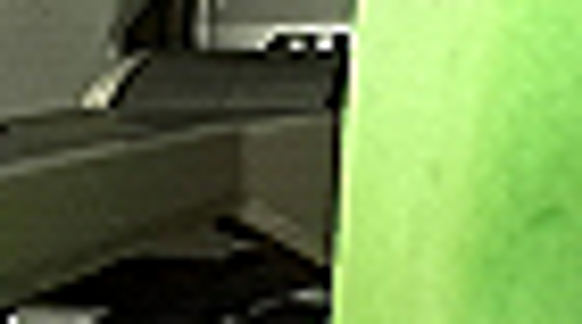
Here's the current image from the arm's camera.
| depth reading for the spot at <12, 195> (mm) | 165 |
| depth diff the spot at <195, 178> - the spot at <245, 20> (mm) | -271 |
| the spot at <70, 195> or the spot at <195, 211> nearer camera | spot at <70, 195> |
